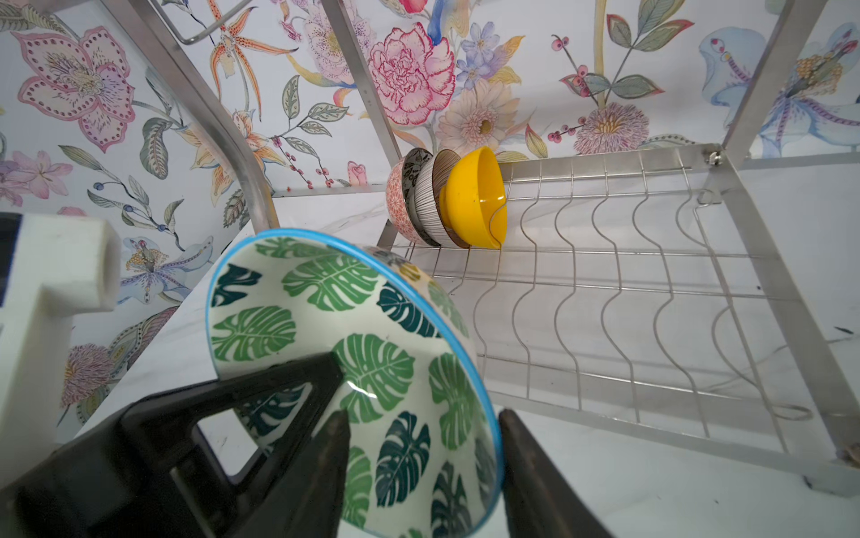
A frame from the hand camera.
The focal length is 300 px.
fingers to the black-and-white floral bowl seen at (x=411, y=178) how far
Answer in centimeters. About 28.7 centimeters.
